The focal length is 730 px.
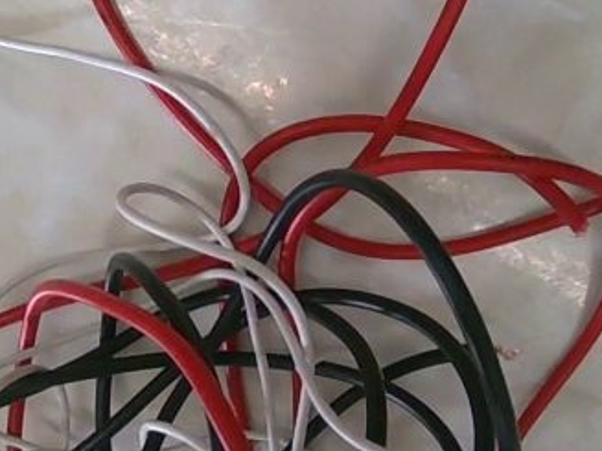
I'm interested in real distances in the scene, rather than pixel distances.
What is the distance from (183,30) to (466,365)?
0.283ft

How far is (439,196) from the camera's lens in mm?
148

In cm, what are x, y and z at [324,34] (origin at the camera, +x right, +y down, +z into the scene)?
(0.5, -3.7, 14.4)

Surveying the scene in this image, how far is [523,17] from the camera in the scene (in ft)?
0.46

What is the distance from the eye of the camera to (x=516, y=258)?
0.491 ft

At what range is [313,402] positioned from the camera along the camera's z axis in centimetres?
13.8

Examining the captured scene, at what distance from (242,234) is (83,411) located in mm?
55

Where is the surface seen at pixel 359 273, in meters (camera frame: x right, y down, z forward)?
(0.012, 0.010, 0.152)

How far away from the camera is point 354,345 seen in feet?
0.46

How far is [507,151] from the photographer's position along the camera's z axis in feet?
0.48

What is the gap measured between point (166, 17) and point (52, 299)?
62 mm

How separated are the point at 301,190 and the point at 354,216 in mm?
21

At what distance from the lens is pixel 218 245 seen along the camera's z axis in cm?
14.8

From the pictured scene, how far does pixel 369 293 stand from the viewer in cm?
15.0

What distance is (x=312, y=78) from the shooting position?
0.15 metres

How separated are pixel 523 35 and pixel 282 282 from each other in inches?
2.62

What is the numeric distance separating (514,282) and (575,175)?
0.082ft

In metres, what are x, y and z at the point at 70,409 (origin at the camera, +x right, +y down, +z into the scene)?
(-0.052, 0.042, 0.162)

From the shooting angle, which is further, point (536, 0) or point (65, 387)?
point (65, 387)
